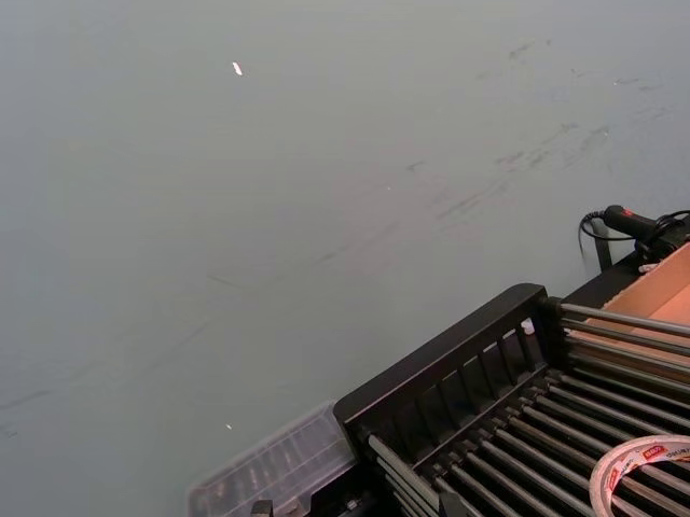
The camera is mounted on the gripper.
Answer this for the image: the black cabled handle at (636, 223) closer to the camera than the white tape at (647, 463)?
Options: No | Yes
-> No
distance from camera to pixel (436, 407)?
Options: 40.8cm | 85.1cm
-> 40.8cm
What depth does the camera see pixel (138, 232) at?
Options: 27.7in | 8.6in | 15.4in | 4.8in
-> 15.4in
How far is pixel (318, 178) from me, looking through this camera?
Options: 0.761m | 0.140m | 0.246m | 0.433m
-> 0.433m
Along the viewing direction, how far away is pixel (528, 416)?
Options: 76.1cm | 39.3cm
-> 39.3cm
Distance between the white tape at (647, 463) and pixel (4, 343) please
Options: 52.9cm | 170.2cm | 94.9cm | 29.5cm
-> 52.9cm
